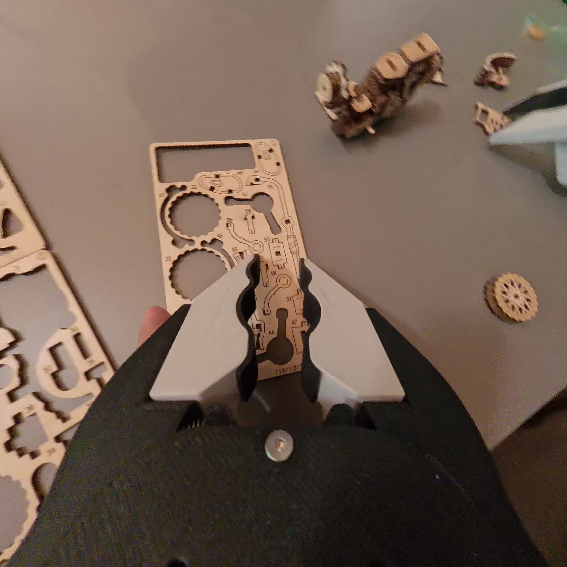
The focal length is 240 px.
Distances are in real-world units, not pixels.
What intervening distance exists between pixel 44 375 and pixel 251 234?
0.135 m

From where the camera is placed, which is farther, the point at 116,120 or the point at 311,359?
the point at 116,120

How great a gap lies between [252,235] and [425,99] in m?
0.211

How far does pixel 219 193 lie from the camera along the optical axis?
164 millimetres

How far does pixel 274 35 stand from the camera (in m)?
0.210

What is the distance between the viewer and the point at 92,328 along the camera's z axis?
0.440 feet

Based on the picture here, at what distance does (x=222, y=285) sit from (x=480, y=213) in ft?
0.706

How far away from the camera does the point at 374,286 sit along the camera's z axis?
165mm

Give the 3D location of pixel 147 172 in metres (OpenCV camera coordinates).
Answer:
(-0.093, -0.075, 0.162)

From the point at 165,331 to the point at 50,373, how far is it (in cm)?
9.5

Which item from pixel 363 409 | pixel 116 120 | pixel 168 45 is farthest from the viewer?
pixel 168 45

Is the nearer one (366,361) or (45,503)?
(366,361)

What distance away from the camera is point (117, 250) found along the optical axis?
147 millimetres

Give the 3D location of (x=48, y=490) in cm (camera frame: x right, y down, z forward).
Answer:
(-11.3, 10.0, 11.4)

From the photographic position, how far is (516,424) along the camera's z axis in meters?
0.154

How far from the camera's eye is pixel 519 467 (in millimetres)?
151

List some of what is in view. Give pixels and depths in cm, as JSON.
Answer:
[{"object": "half-built wooden model", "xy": [380, 89], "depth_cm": 16.6}, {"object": "wooden parts sheet", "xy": [214, 196], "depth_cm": 16.2}]

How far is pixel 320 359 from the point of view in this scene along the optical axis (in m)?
0.074
